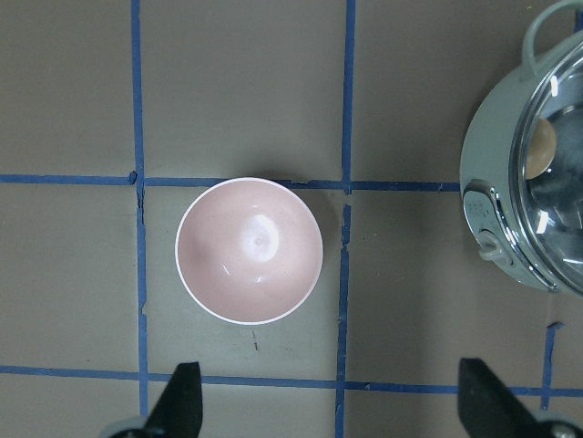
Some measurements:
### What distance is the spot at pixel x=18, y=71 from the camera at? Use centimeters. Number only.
48.2

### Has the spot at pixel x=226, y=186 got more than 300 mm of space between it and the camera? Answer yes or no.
Yes.

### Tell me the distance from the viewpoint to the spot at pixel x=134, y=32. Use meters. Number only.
0.471

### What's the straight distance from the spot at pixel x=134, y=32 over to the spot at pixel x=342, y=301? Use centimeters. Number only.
38.6

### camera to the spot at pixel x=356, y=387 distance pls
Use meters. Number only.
0.502

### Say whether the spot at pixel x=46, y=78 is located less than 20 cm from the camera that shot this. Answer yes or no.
No.

